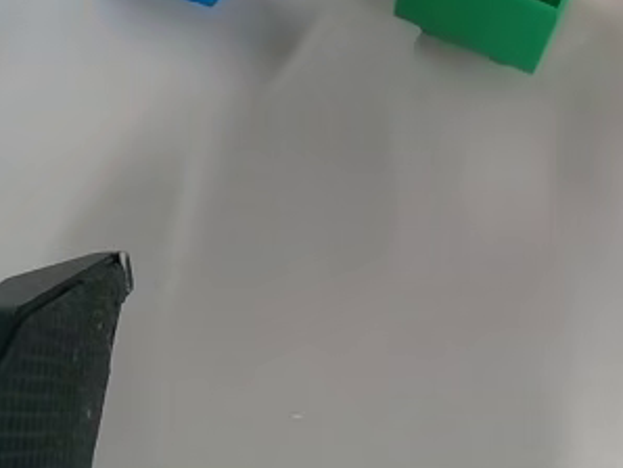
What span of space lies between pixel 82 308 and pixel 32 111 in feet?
0.337

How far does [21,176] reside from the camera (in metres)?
0.174

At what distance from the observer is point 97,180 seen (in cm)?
17.3

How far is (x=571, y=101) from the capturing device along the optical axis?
178 millimetres

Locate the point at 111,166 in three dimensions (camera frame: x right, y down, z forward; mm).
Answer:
(-41, -14, 175)

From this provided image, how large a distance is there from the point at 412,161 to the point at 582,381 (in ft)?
0.185

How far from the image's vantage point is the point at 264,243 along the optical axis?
168 millimetres

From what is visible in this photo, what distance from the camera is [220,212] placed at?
0.171 m

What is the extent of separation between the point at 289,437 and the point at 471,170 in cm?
6.6

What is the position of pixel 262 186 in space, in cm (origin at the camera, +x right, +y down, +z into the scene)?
(-1.0, -1.0, 17.3)

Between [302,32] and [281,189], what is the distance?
0.040 m

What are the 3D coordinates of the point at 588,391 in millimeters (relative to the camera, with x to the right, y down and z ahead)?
(53, 30, 154)

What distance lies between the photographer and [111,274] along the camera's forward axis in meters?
0.100

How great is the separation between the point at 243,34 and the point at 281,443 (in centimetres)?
9.2

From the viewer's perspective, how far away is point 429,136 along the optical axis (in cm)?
17.7

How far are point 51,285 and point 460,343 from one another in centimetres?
9.3

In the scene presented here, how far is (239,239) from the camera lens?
0.552 feet

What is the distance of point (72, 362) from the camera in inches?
3.42
